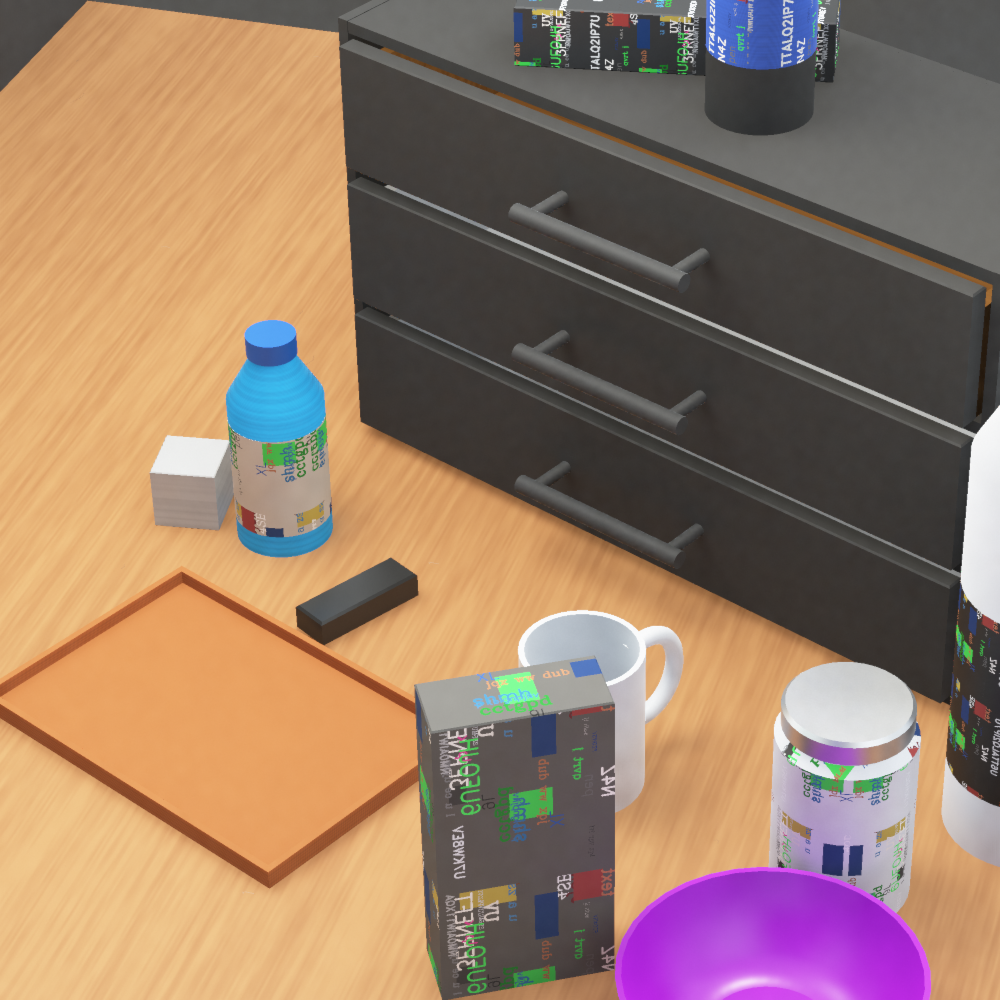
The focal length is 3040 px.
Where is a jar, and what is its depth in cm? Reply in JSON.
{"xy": [847, 778], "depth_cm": 148.2}
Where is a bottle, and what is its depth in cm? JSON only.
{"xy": [278, 447], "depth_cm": 177.4}
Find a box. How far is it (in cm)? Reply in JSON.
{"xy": [517, 825], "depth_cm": 145.7}
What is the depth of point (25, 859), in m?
1.60
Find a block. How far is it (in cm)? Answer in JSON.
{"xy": [357, 601], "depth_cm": 175.4}
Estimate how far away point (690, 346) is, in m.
1.68
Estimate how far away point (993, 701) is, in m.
1.53
